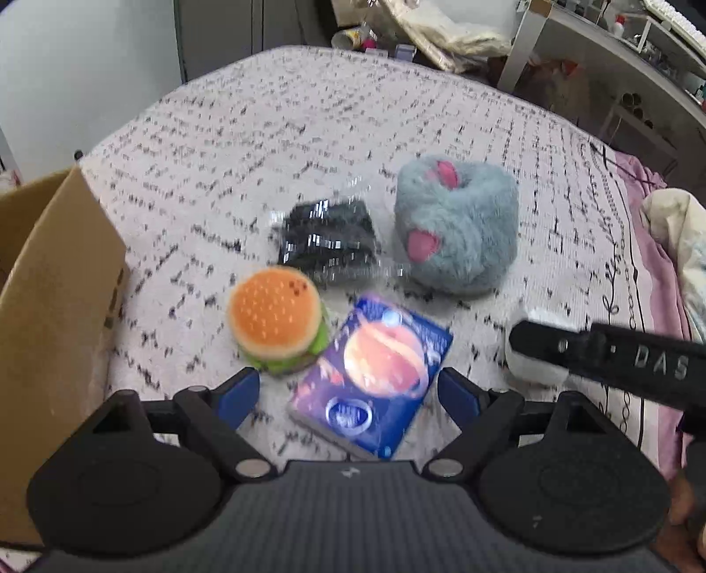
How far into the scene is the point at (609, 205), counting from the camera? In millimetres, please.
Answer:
289 millimetres
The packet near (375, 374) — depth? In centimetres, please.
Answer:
13.8 centimetres
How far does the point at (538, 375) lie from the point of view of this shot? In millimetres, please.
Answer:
144 millimetres
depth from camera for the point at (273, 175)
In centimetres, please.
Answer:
25.8 centimetres
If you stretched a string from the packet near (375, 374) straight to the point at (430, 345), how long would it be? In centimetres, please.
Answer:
3.0 centimetres
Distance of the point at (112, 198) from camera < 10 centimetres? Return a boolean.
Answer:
false
